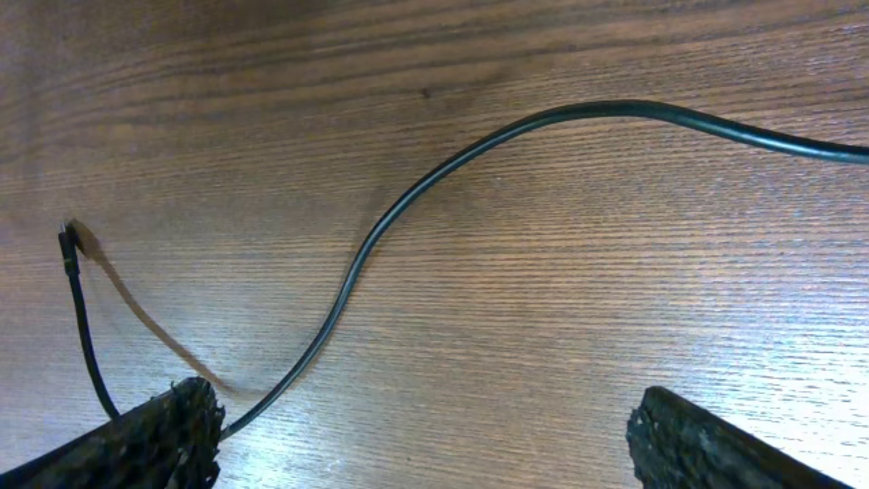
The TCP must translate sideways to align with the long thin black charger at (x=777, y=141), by 4.6 in right.
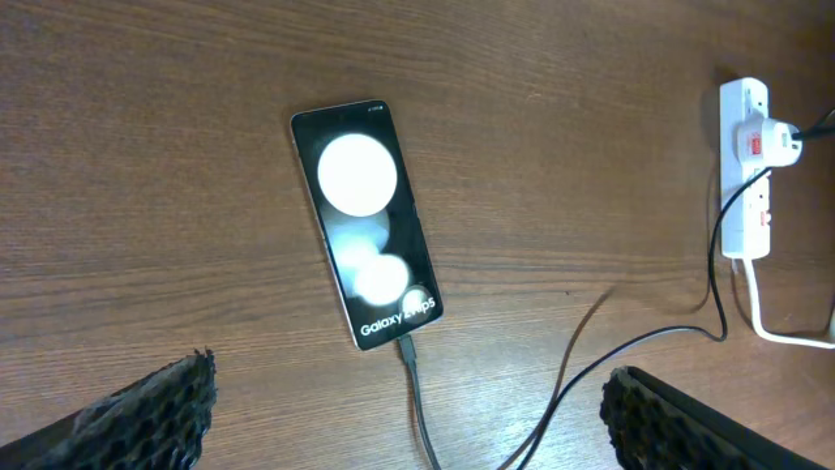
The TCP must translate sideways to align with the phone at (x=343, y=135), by 2.0 in left.
